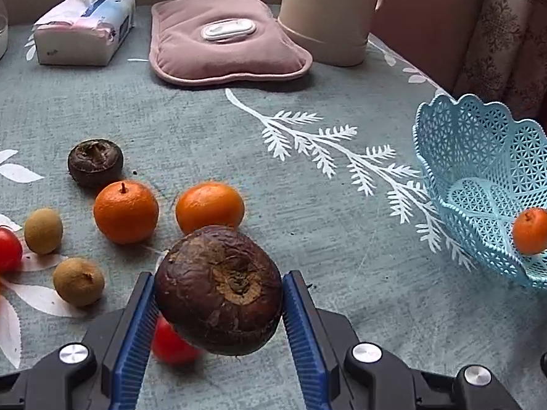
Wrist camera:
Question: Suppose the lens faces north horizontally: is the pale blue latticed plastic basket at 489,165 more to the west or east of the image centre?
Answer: east

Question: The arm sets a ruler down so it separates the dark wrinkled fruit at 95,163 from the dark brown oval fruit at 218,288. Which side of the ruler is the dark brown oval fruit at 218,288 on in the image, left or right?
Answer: right

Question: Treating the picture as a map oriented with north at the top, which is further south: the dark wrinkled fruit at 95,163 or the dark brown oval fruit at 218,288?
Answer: the dark brown oval fruit

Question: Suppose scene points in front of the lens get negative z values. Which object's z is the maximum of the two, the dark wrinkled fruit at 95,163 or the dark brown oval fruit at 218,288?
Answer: the dark brown oval fruit

